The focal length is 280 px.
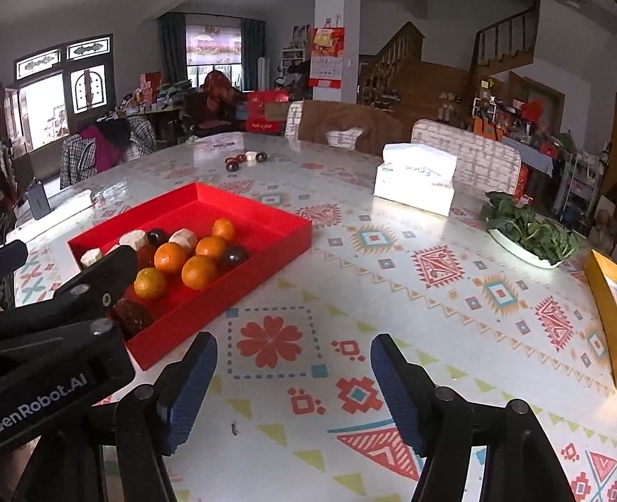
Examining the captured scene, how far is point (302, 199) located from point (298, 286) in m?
0.212

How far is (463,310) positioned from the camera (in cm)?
25.5

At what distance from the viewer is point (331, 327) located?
234 mm

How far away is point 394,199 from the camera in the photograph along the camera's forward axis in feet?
1.514

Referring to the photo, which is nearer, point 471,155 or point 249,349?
point 249,349

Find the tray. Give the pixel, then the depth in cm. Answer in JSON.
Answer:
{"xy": [279, 241], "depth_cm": 27.4}

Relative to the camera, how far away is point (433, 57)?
346.8 centimetres

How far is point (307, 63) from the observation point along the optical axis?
2.473 metres

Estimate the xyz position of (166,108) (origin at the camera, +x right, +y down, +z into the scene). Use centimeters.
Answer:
(-188.6, -197.4, 305.0)

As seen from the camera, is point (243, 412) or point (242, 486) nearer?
point (242, 486)

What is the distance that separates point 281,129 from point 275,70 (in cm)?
462.7

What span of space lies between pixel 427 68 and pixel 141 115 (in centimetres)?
449.4

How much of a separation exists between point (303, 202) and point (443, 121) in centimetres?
327.1

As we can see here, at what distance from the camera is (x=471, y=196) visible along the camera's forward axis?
55.0cm

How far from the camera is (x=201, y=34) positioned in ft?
14.187

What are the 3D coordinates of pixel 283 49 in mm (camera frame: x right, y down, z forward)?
(-538, -4979, 5499)

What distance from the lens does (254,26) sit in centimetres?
510.8

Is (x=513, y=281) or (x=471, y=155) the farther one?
(x=471, y=155)
